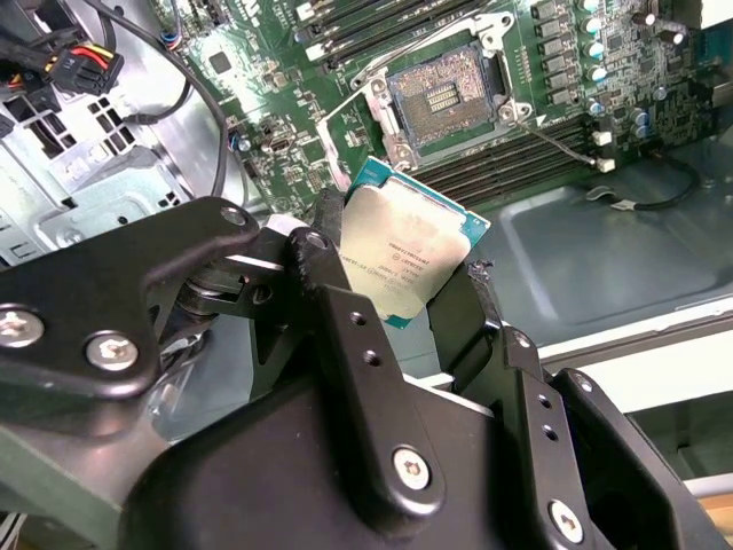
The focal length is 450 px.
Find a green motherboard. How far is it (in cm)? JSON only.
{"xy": [443, 88], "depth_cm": 28.5}
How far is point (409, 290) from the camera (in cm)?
15.6
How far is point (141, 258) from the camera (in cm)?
7.8
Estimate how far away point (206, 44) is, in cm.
27.4
